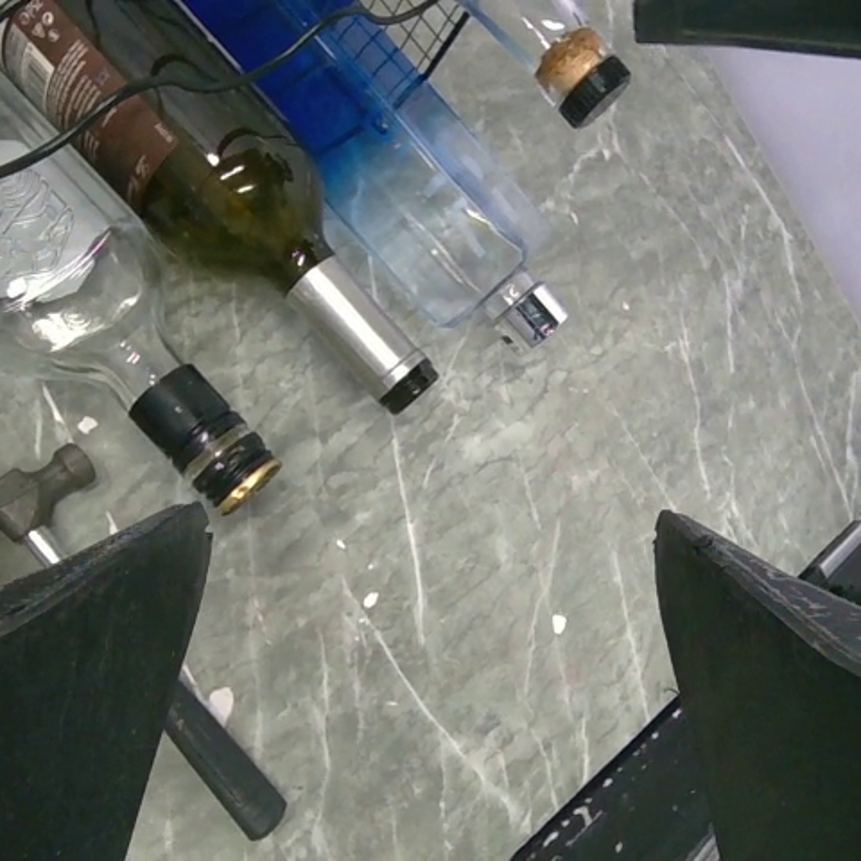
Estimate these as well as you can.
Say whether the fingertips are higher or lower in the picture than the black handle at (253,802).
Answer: higher
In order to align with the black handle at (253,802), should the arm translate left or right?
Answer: left
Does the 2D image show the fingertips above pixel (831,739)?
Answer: yes
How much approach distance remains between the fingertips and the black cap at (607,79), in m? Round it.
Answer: 0.20
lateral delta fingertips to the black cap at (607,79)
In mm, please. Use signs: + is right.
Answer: 58
